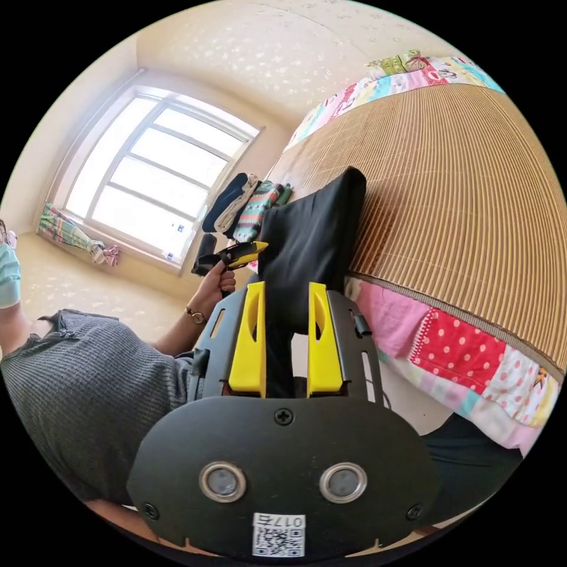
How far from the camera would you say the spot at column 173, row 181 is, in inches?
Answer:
about 48.0 in
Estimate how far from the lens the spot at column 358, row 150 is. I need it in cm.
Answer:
about 34.7 cm
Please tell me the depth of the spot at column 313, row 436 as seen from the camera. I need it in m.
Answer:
about 0.038 m
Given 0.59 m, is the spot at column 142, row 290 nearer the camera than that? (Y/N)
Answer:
N
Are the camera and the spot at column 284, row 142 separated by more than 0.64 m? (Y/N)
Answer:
Y
